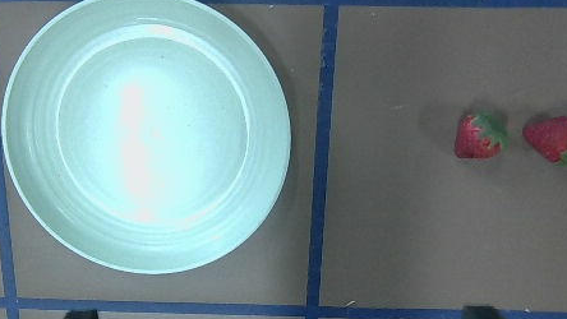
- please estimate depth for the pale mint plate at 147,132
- ~42.3 centimetres
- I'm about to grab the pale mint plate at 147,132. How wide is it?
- ~19.6 centimetres
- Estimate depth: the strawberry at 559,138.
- ~39.2 centimetres
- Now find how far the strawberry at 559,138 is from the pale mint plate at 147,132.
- ~27.7 centimetres
